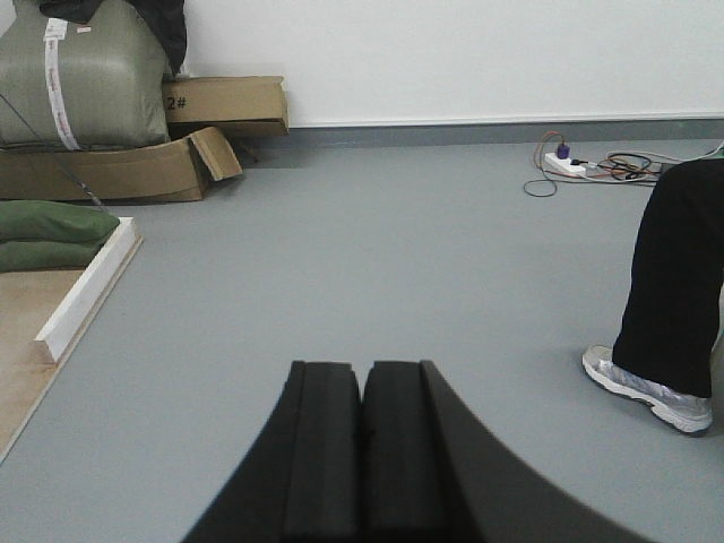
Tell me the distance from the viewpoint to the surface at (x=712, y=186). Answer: 108.7cm
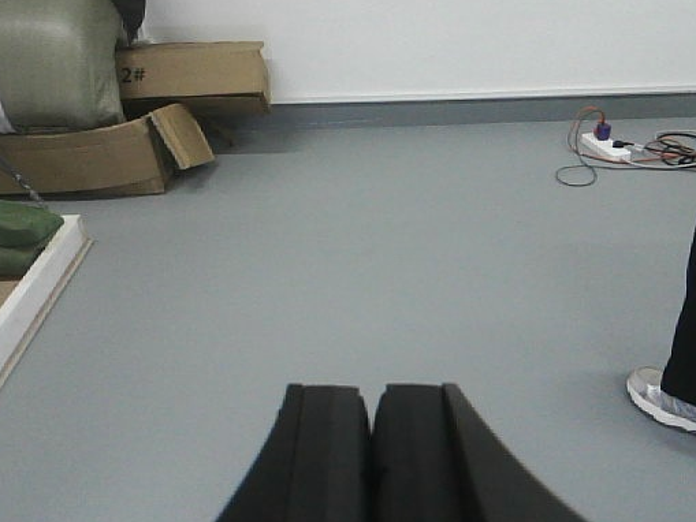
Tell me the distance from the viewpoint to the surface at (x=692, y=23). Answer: 248.3cm
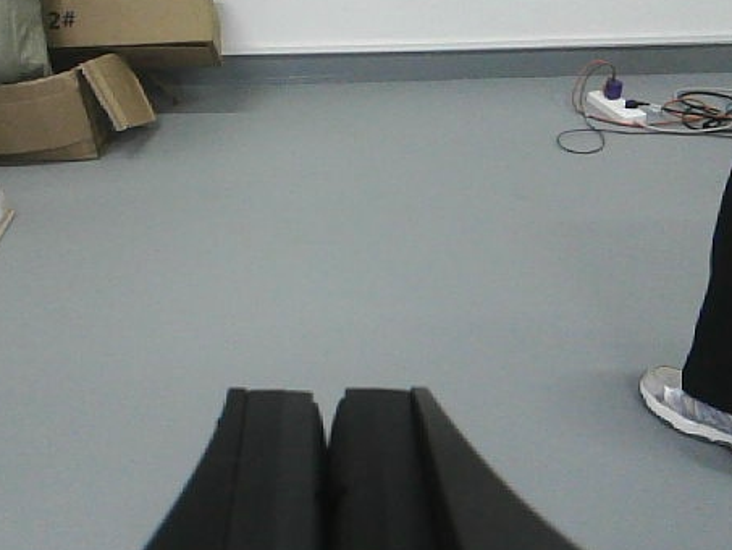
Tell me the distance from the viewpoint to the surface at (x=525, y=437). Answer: 137.2cm
